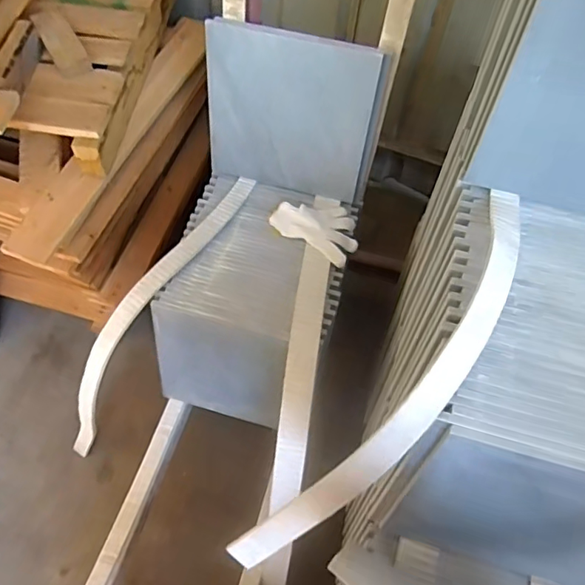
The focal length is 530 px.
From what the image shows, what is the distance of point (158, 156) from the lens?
1.252 m

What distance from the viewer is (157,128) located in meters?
1.160

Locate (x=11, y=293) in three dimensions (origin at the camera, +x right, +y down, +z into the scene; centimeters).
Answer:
(-70.8, 0.2, 132.7)

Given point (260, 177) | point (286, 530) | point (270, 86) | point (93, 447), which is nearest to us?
point (286, 530)

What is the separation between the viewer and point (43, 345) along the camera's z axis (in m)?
1.341

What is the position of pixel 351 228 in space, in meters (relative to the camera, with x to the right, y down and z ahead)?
(0.116, -0.126, 1.040)

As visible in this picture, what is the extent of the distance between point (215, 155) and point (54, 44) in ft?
1.205

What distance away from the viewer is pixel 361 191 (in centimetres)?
106.5

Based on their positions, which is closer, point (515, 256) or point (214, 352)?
point (515, 256)

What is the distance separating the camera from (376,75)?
0.878m

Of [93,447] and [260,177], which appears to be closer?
[260,177]

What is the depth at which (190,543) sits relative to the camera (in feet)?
3.751

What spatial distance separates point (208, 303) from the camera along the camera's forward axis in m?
0.968

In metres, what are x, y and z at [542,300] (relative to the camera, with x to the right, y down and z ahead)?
(0.292, 0.010, 0.620)

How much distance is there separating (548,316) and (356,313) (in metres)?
0.748

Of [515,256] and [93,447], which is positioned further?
[93,447]

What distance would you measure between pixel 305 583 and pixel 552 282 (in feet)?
2.289

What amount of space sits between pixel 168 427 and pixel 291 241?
0.473m

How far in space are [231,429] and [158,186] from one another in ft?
2.089

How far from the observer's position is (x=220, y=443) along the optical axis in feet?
3.946

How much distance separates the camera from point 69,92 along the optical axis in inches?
38.48

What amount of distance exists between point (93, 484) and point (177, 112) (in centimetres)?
87.6

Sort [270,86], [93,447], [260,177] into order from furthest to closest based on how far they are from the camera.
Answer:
[93,447] → [260,177] → [270,86]
